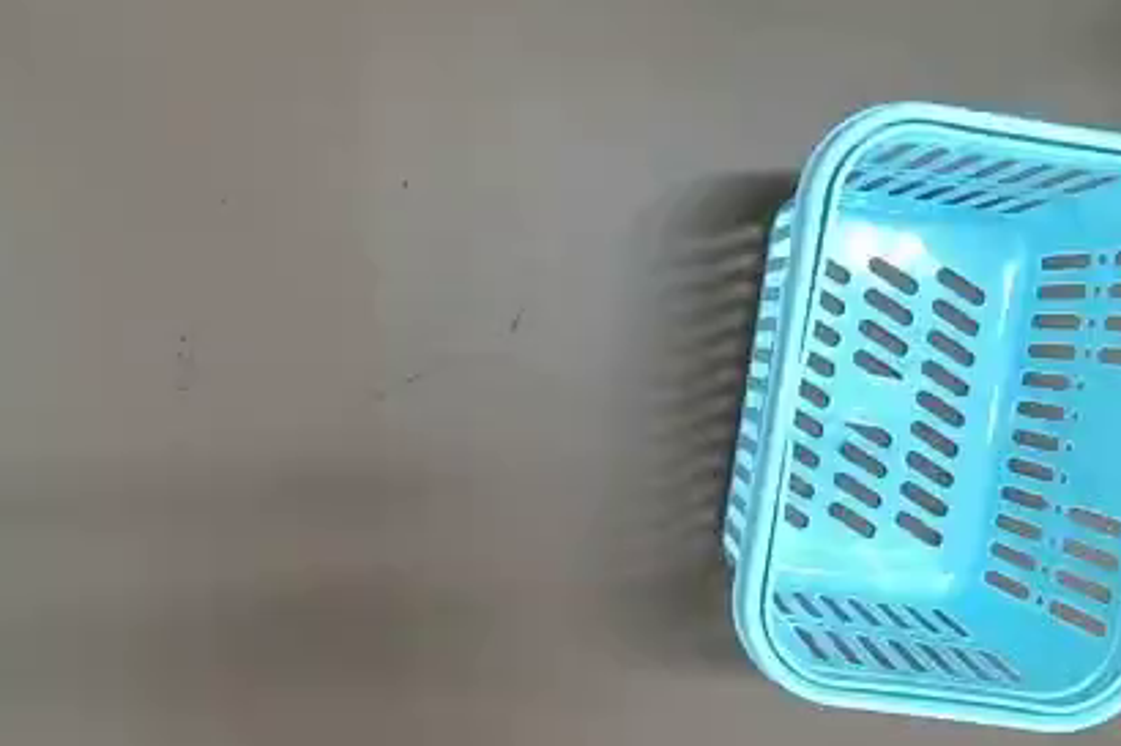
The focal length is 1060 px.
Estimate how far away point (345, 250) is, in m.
0.609
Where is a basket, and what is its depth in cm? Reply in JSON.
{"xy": [999, 296], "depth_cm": 61.2}
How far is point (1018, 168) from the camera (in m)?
0.495
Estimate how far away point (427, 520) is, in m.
0.622
